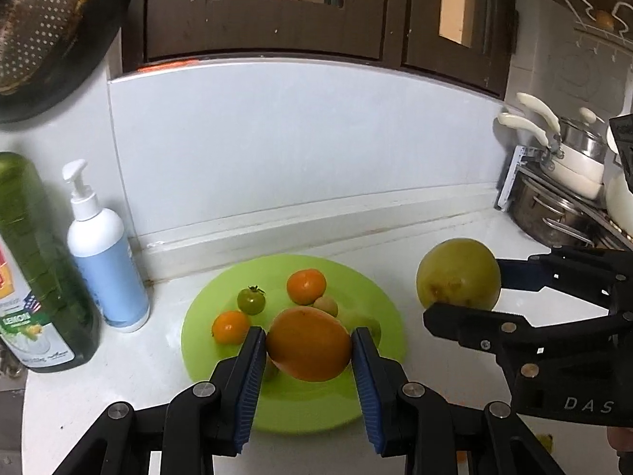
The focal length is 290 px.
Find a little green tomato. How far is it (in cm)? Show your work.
Position in the image: (251, 300)
Edges: (236, 303), (265, 298)
Span in pixels = √((265 - 236)² + (303 - 298)²) = 29 px
Actual span ≈ 3.1 cm
Depth = focal length · actual span / span in pixels = 290 · 3.1 / 29 = 31.0 cm
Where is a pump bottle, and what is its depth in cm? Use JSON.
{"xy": [103, 245], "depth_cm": 21.2}
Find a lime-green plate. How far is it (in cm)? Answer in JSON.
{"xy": [377, 298], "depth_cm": 32.2}
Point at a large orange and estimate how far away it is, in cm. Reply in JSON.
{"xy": [308, 344], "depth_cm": 10.9}
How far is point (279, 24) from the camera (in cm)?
29.1
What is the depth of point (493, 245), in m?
0.47
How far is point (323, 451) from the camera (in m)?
0.20
